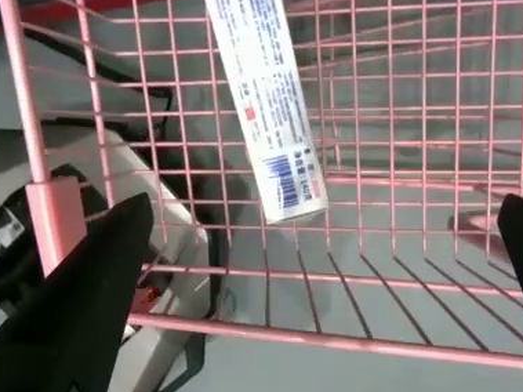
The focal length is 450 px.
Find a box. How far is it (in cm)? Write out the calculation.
Pixel: (261, 95)
Endpoints: (233, 102), (300, 86)
Size in pixels = √((300 - 233)² + (102 - 86)²) = 69 px
True size ≈ 4.0 cm
Depth = focal length · true size / size in pixels = 450 · 4.0 / 69 = 26.1 cm
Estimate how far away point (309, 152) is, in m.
0.270
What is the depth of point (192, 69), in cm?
89.3
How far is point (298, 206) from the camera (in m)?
0.277
